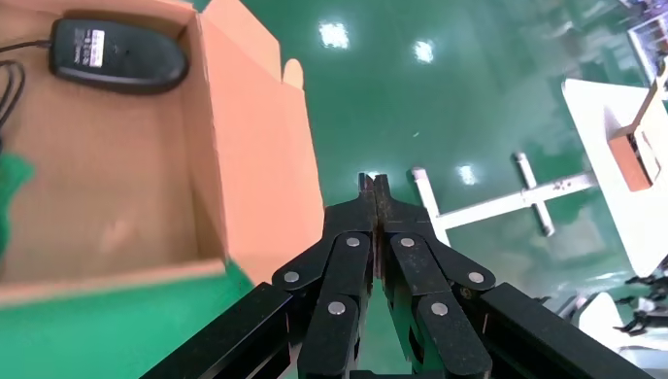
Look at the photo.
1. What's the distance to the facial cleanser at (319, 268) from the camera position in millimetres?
Not found.
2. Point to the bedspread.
No bedspread in this image.
